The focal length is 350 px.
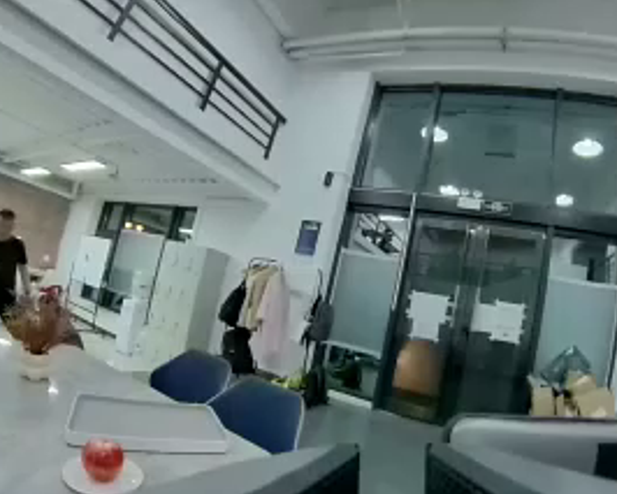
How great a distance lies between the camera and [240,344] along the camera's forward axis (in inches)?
154.86

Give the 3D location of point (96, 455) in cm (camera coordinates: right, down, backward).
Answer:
(-39.3, 35.3, -54.0)

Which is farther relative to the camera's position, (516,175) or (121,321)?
(121,321)

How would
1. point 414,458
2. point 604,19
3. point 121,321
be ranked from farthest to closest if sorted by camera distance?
point 121,321 → point 604,19 → point 414,458

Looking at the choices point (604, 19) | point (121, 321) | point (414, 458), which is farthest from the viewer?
point (121, 321)

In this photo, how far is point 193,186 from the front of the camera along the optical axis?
18.124 ft

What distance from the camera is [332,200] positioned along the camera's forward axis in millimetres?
4371

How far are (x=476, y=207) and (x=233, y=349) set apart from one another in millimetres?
3204

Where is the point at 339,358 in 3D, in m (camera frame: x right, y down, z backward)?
(0.357, 1.372, -4.186)

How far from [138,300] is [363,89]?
432.7 cm

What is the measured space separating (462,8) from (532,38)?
1084mm

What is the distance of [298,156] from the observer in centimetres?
481.1

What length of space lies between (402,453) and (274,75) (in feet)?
16.286

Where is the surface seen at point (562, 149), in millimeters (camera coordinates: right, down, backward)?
(2965, -1260, -3457)

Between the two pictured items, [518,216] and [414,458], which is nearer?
[414,458]

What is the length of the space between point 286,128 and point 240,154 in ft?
3.747

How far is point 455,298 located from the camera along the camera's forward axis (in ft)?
11.931

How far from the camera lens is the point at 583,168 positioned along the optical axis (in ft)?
10.794

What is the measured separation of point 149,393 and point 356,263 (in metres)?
3.431

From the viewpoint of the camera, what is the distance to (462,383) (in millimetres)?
3360

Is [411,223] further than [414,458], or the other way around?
[411,223]

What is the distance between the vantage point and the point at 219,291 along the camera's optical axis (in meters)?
4.794

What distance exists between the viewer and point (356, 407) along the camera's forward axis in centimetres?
381.2
